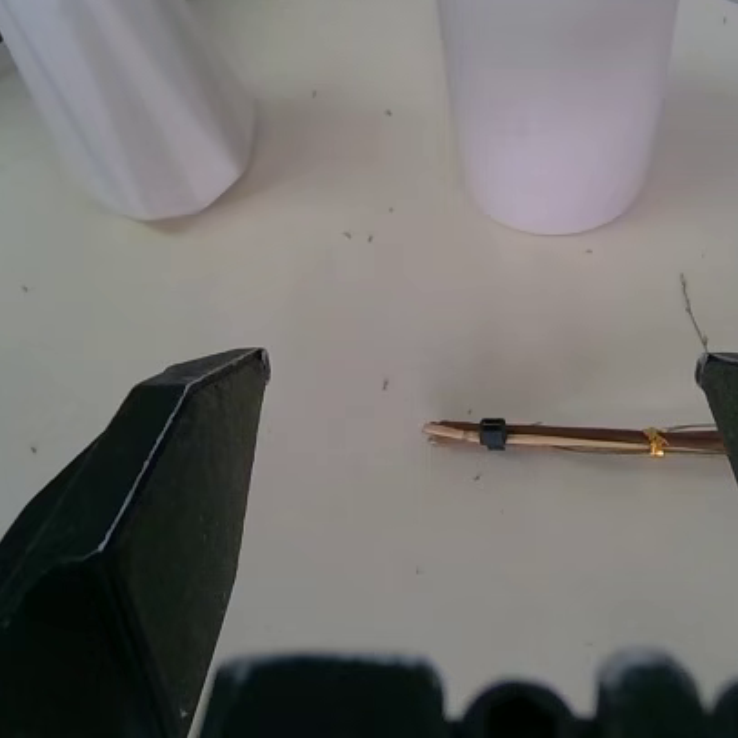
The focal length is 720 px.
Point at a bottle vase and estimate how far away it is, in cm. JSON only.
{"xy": [558, 37], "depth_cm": 20.7}
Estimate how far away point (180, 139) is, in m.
0.277
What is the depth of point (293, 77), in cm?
35.5
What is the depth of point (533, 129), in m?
0.235
